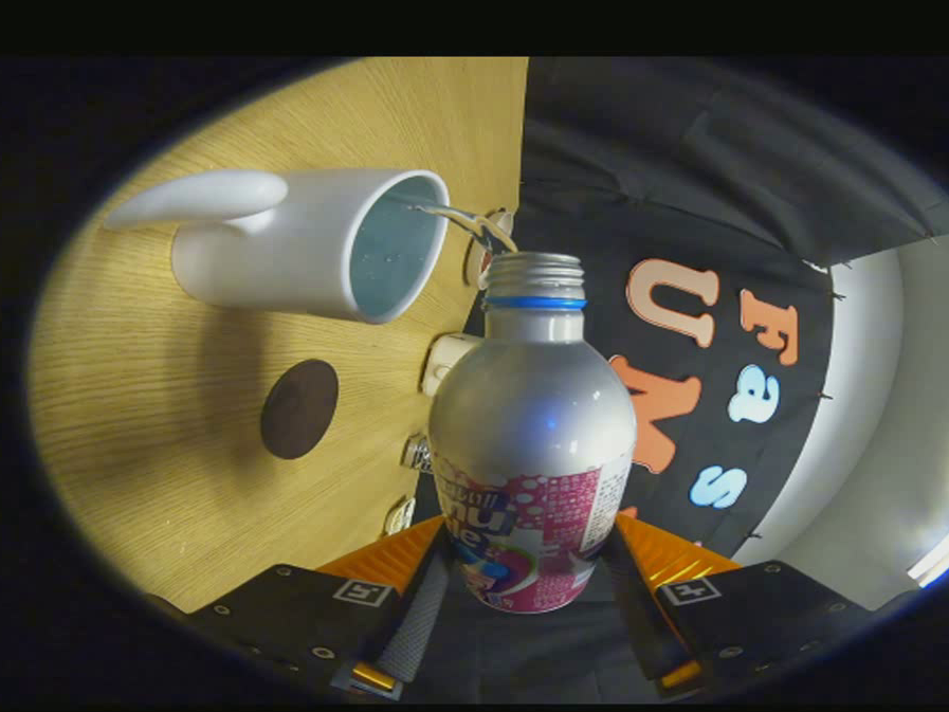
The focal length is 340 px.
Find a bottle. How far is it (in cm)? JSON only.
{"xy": [531, 408], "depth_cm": 8.8}
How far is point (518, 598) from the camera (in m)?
0.113
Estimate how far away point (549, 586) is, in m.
0.111
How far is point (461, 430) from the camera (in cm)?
9.2
